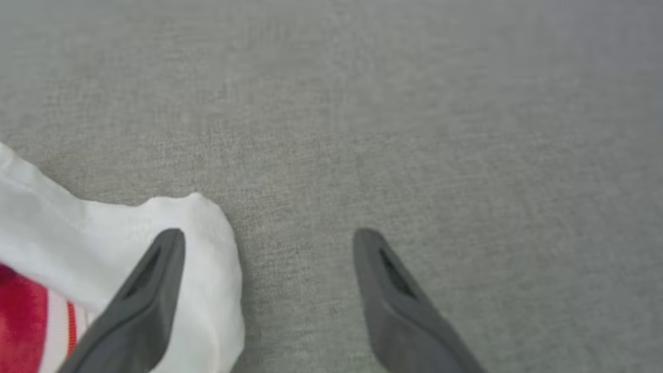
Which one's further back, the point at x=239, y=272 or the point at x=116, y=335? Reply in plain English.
Comparing how far the point at x=239, y=272 and the point at x=116, y=335 are from the camera, the farther is the point at x=239, y=272.
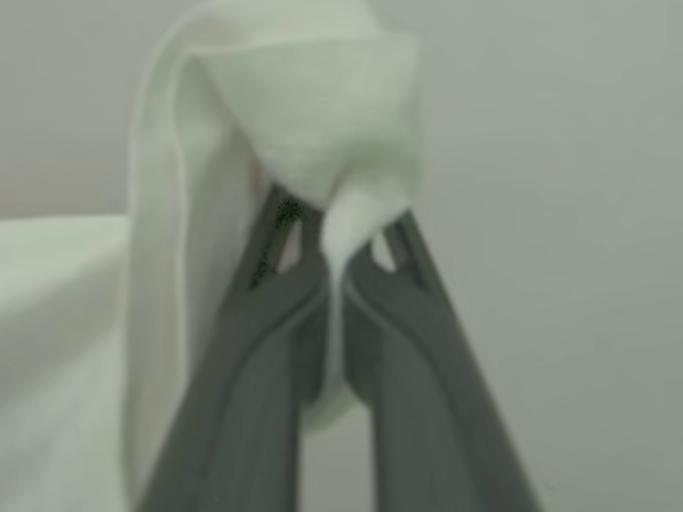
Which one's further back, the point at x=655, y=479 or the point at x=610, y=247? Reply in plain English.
Comparing how far the point at x=655, y=479 and the point at x=610, y=247 are from the camera, the farther is the point at x=655, y=479.
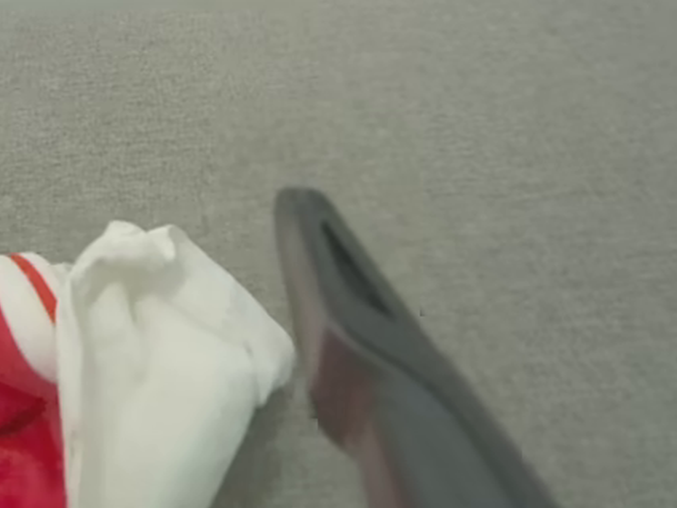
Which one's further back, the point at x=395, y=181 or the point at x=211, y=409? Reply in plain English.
Comparing how far the point at x=395, y=181 and the point at x=211, y=409 are from the camera, the farther is the point at x=395, y=181.
